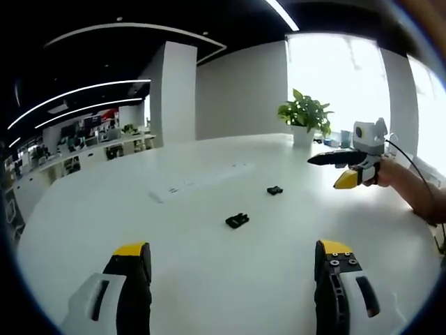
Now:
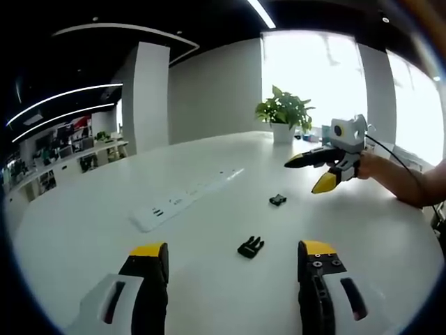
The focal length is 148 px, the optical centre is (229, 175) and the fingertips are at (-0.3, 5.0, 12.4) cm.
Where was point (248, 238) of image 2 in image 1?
[237, 214]
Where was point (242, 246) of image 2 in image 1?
[229, 219]
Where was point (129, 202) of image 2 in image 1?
[150, 182]
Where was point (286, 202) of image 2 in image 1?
[282, 193]
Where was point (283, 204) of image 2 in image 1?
[278, 195]
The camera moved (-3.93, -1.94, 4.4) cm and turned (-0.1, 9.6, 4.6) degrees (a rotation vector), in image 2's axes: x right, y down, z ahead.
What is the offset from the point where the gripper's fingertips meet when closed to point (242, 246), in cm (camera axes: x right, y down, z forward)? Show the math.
Match in image 1: (229, 219)
Lens distortion: small
With the camera's turn undone = (229, 219) rotated by (0.1, -9.6, -4.6) degrees = (208, 220)
Shift in x = 208 - 242 = -34 px
Pixels from centre = 208 - 229 = -21 px
Depth = (focal length × move right - pixels from centre × move ahead) / shift = (148 × (-3.93) - (-21) × 4.4) / (-34) = (-581.64 - (-92.4)) / (-34) = -489.24 / (-34) = 14.4 cm
Right of the camera ≈ 1.3 cm
Down from the camera ≈ 7.6 cm
Offset = (right, down, depth) - fingertips = (1.3, 7.6, 14.4) - (-0.3, 5.0, 12.4) = (1.6, 2.6, 2.0) cm
If I closed now, would that point be between the fingertips? no
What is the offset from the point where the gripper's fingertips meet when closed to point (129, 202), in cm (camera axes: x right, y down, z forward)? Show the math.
Match in image 1: (150, 182)
Lens distortion: too large to triangulate
Depth by eye ≈ 24.0 cm
Right of the camera ≈ -19.9 cm
Down from the camera ≈ 5.3 cm
Offset = (right, down, depth) - fingertips = (-19.9, 5.3, 24.0) - (-0.3, 5.0, 12.4) = (-19.6, 0.3, 11.6) cm
If I closed now, would that point be between the fingertips? no
